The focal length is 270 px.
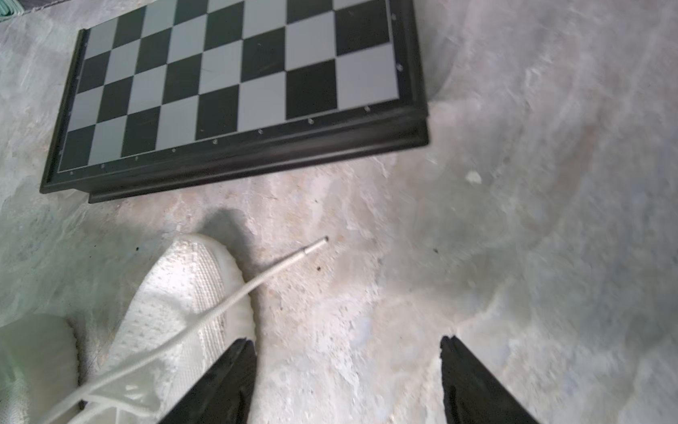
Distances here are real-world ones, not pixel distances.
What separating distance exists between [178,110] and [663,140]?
0.300 m

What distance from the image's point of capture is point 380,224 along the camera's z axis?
0.580 feet

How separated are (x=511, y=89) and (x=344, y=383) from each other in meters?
0.197

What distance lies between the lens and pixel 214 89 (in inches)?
7.68

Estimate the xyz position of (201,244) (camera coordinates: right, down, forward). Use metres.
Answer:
(-0.093, 0.020, 0.185)

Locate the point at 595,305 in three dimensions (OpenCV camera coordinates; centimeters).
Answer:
(12.9, 4.4, 13.8)

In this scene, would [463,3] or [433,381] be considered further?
[463,3]

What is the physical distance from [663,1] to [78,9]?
2.079ft

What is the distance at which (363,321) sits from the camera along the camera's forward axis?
6.75 inches

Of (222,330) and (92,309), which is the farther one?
(92,309)

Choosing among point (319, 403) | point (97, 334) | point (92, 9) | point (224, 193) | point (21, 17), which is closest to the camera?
point (319, 403)

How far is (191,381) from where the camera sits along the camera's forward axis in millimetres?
163

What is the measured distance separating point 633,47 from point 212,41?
273 mm

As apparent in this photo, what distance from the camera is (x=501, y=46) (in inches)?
6.66

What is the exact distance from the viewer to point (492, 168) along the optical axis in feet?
0.528

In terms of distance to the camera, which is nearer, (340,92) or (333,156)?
(340,92)

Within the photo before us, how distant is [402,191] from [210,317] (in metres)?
0.142

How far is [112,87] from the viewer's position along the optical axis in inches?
9.18

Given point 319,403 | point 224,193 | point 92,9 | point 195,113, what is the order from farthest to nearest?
point 92,9 > point 224,193 > point 195,113 > point 319,403

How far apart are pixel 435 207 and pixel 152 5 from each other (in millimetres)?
294

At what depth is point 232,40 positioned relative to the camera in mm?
198

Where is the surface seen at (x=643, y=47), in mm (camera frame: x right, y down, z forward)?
(171, -87, 146)

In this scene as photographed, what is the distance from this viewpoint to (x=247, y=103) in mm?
184
